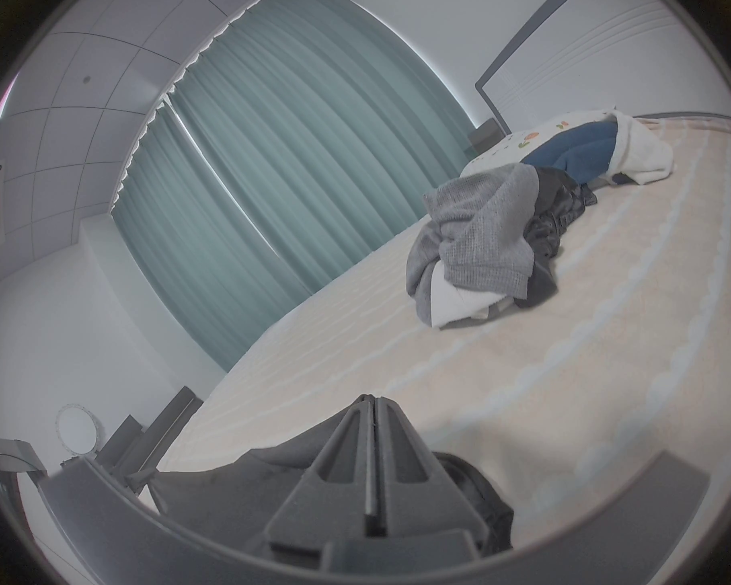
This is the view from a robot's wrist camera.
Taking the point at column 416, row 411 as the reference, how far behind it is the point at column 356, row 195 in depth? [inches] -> 46.9 inches behind.
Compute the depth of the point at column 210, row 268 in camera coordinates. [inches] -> Its depth is about 65.0 inches.
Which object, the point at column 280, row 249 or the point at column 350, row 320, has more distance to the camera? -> It would be the point at column 280, row 249.
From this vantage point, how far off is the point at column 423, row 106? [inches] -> That's 43.5 inches.
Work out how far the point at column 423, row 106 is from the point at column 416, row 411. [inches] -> My estimate is 67.2 inches.
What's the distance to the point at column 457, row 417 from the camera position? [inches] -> The depth is 5.5 inches.
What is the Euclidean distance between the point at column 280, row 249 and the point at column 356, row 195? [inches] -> Around 27.9 inches, point to point.
